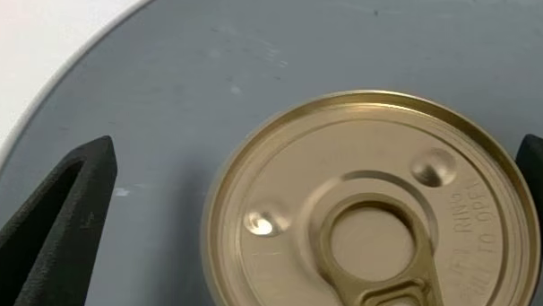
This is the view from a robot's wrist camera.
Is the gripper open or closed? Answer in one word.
Open
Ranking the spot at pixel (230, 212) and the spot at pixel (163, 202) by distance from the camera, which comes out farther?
The spot at pixel (163, 202).
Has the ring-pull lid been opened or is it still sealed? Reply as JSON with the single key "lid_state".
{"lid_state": "sealed"}
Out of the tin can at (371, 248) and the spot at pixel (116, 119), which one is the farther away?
The spot at pixel (116, 119).
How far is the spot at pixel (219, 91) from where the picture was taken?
0.196 meters.
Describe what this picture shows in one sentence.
A gold-coloured tin can with a ring-pull lid sits on a round grey surface between the black fingers of a gripper.
